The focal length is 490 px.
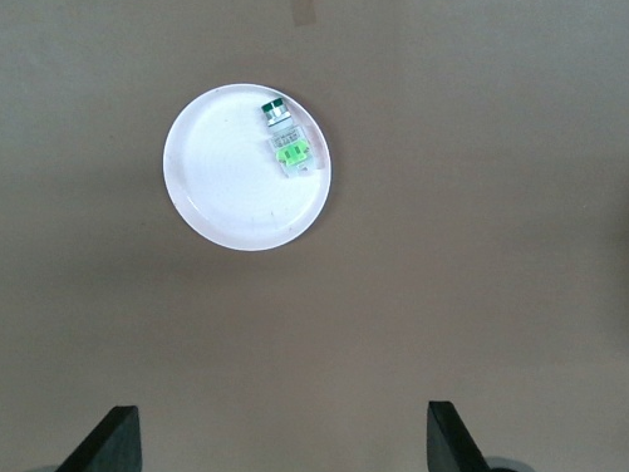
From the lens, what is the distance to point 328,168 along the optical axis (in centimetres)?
53.2

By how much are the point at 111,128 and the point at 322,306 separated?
12.58 inches

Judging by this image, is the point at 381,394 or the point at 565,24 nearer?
the point at 565,24

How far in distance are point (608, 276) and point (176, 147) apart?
523 millimetres

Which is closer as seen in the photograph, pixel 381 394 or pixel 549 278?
pixel 549 278

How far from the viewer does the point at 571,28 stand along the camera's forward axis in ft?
1.603

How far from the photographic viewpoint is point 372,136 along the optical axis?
531mm

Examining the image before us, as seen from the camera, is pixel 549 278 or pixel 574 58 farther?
pixel 549 278

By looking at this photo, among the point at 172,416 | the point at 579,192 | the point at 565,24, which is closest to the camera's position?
the point at 565,24

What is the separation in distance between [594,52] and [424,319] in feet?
1.137

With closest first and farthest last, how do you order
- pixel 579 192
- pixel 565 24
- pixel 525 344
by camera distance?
1. pixel 565 24
2. pixel 579 192
3. pixel 525 344

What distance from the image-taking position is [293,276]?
0.588m

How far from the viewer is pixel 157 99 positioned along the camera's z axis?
530 mm

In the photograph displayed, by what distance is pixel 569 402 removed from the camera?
0.627 m

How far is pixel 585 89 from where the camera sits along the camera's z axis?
0.506m

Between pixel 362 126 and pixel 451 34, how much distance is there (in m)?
0.129

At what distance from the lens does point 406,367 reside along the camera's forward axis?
2.036 ft

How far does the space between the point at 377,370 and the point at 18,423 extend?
501mm

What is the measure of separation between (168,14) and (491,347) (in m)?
0.536

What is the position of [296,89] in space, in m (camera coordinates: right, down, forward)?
(-0.019, -0.157, 0.519)

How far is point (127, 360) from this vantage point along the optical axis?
63.5cm

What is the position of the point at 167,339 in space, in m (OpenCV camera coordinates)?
(-0.188, 0.132, 0.623)

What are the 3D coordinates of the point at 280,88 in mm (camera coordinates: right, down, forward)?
(-36, -158, 520)
